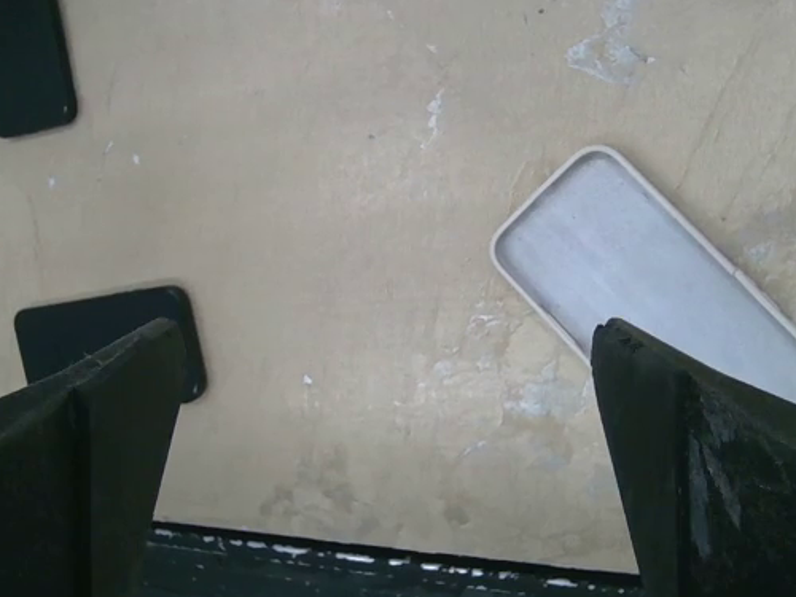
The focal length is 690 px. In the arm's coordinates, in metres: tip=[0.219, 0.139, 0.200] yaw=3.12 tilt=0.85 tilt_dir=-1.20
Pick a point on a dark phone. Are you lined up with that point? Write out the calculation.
Dark phone: at (70, 330)
Going straight down, the gripper lands at: (558, 245)
Error right in the picture ≈ -0.306 m
Error up in the picture ≈ -0.066 m
Picture right, in the arm's axes = (cos(yaw), sin(yaw)) = (cos(3.12), sin(3.12)) = (-1.000, 0.022)
Picture up, in the arm's axes = (-sin(yaw), cos(yaw)) = (-0.022, -1.000)
Move = error right × picture right + error up × picture up = -0.306 × (-1.000, 0.022) + (-0.066) × (-0.022, -1.000) = (0.307, 0.059) m
Target = tip + move = (0.219, 0.139) + (0.307, 0.059) = (0.526, 0.198) m
Length of the move = √(0.307² + 0.059²) = 0.313 m
Lined up (within 0.02 m)? 0.313 ≥ 0.02, so no
